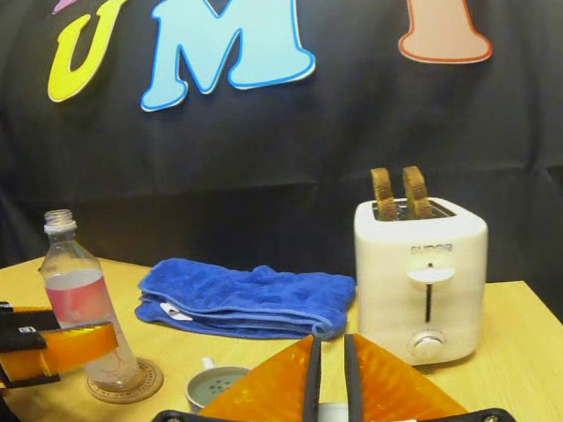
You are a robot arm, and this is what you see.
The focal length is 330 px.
<question>Depth order question: does the point at <551, 188> come after the bottle at <82, 312> going away from the camera?
a. No
b. Yes</question>
<answer>b. Yes</answer>
<question>What is the distance between the camera and the toaster at <421, 283>?
a. 23.9 cm
b. 36.7 cm</question>
<answer>a. 23.9 cm</answer>
<question>how far away is the point at <489, 235> from the camera in this shot
a. 42.1 cm
b. 76.8 cm</question>
<answer>a. 42.1 cm</answer>
<question>For the log: distance between the bottle at <82, 312> and the toaster at <421, 283>?
a. 60.6 cm
b. 28.6 cm
c. 273.0 cm
d. 128.6 cm</question>
<answer>b. 28.6 cm</answer>
<question>Roughly how far is the point at <154, 63> from the point at <117, 190> in the actual scene?
a. 56.7 cm
b. 30.4 cm</question>
<answer>b. 30.4 cm</answer>
<question>Camera-wise, the point at <154, 63> or the point at <521, 209>, which is closer?
a. the point at <521, 209>
b. the point at <154, 63></question>
<answer>a. the point at <521, 209></answer>
<question>how far the point at <551, 188> from the point at <182, 356>
a. 34.7 cm
b. 20.9 cm
c. 57.5 cm
d. 95.3 cm</question>
<answer>c. 57.5 cm</answer>
